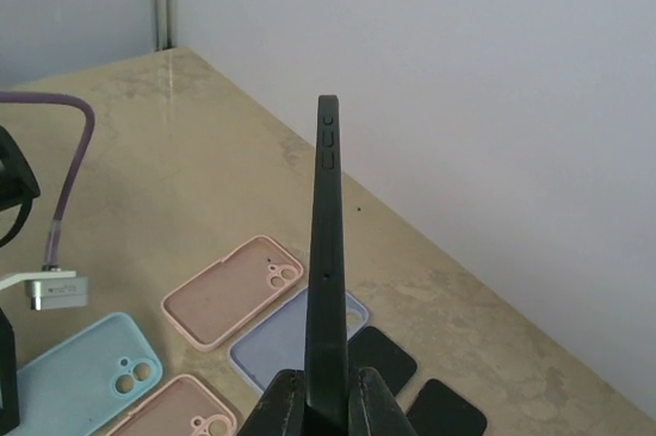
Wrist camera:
From fingertips to the pink case located at (x=233, y=290), what's the distance?
Answer: 423 mm
Would the phone located at (x=447, y=423) remain out ahead of the end effector after it moves 600 mm forward? (Y/N)
Answer: N
How far do you have to raise or lower the gripper, in its own frame, to point straight at the phone located at (x=447, y=423)?
Answer: 292 mm down
What is the lateral distance, with direction, from the gripper tips to the phone located at (x=447, y=423)?
Answer: 115 mm to the right
